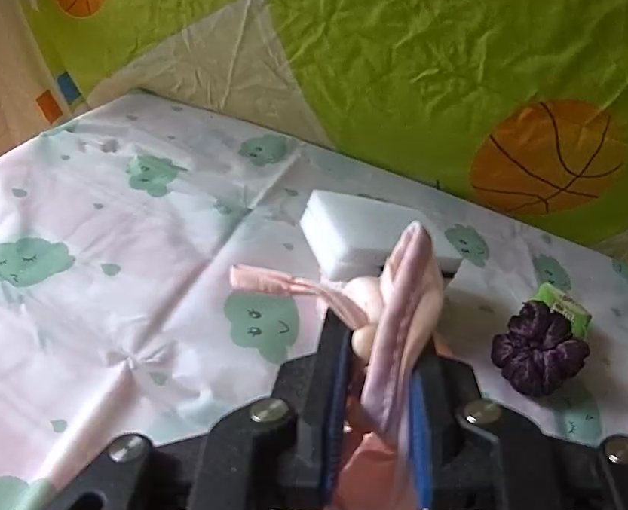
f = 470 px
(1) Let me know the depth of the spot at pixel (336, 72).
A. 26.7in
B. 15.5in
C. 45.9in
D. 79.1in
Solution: B. 15.5in
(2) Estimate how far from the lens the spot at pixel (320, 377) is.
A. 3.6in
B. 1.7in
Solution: A. 3.6in
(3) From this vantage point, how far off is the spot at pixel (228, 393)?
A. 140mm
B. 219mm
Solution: B. 219mm
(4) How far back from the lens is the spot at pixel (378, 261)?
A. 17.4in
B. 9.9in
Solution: B. 9.9in
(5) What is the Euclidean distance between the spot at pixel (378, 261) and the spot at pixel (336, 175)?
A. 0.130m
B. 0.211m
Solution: B. 0.211m
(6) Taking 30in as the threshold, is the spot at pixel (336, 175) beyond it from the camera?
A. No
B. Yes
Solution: A. No
